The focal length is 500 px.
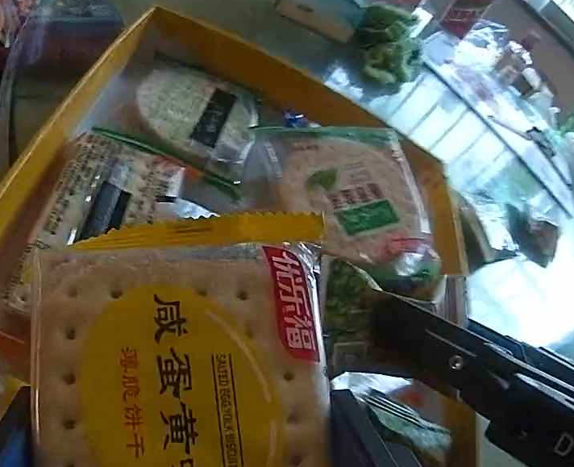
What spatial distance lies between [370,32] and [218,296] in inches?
18.42

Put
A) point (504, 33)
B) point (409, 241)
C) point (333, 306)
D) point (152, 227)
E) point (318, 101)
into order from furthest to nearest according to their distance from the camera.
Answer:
point (504, 33) > point (318, 101) > point (409, 241) > point (333, 306) > point (152, 227)

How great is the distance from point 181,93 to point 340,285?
0.489 ft

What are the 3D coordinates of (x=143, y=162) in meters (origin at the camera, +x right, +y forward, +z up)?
(-0.067, 0.225, 0.034)

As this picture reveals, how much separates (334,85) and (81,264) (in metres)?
0.369

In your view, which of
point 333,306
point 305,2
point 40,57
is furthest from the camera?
point 305,2

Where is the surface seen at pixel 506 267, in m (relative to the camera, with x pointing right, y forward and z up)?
(0.204, 0.426, -0.027)

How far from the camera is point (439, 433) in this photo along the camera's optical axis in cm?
20.6

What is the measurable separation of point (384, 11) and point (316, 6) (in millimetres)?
99

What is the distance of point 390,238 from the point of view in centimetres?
24.0

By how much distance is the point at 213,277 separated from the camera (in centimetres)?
11.3

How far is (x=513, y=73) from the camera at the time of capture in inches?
33.61

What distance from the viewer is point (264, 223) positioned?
132 millimetres

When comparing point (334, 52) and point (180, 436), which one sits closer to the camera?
point (180, 436)

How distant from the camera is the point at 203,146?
0.843 feet

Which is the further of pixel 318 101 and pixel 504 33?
pixel 504 33

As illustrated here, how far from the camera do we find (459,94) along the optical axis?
613mm

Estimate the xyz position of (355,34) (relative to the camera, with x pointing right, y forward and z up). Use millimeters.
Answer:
(82, 511, 215)

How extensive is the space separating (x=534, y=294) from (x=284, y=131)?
314 millimetres

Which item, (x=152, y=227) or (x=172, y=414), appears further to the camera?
(x=152, y=227)

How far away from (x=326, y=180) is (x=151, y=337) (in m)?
0.160

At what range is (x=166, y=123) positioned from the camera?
0.836ft

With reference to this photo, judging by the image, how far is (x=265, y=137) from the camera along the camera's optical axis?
257mm
